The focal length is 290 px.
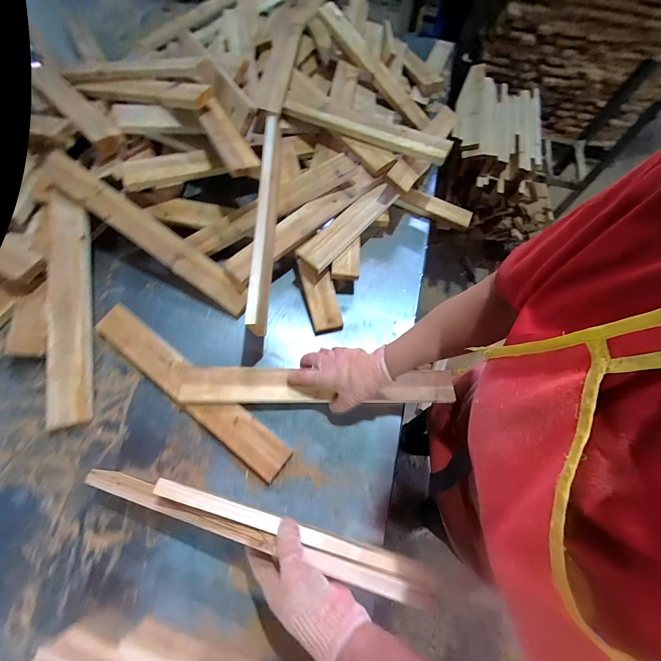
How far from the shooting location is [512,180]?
110.7 centimetres

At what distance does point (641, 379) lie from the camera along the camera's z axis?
6.53 inches

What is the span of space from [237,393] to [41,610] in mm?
387

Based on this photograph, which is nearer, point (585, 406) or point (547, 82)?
point (585, 406)

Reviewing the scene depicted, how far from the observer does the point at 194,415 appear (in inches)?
20.49

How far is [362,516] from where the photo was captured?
1.594ft

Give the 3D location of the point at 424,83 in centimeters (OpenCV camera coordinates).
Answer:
(30.0, -79.0, 94.3)

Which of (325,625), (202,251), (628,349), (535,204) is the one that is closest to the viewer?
(628,349)

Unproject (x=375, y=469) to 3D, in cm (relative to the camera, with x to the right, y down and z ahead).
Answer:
(7.8, 24.1, 50.9)

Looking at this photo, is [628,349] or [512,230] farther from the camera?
[512,230]

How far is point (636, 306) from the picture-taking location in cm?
18.1

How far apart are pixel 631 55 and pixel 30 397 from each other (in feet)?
8.049

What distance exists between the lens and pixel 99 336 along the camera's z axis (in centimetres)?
57.9

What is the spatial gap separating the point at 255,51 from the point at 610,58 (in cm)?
170.7

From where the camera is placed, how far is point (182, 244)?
0.628 meters

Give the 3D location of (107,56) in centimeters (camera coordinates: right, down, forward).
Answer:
(-76.2, -93.6, 100.6)

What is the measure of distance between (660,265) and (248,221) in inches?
25.33

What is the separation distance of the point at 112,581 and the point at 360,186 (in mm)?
857

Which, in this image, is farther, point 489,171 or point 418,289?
point 489,171

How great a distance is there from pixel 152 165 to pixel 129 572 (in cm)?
76.2

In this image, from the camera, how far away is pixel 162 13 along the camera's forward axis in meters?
1.291

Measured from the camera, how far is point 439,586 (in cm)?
36.5

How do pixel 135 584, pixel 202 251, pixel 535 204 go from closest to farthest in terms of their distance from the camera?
pixel 135 584 → pixel 202 251 → pixel 535 204
